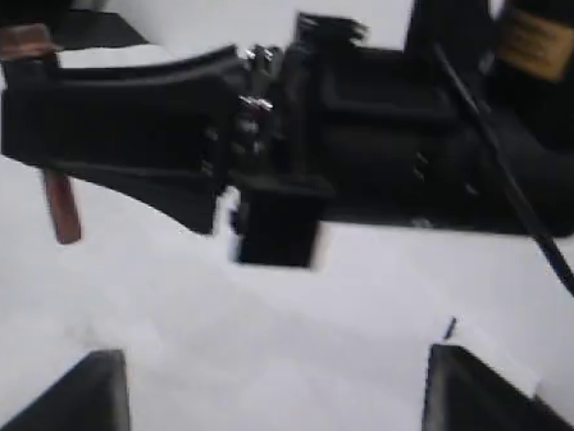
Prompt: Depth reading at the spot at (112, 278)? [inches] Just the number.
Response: 17.6

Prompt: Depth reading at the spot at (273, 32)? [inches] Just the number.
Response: 26.8

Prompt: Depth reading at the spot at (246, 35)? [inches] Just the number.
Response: 27.4

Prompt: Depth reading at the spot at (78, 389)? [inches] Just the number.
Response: 3.8

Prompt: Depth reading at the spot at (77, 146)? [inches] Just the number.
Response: 8.3

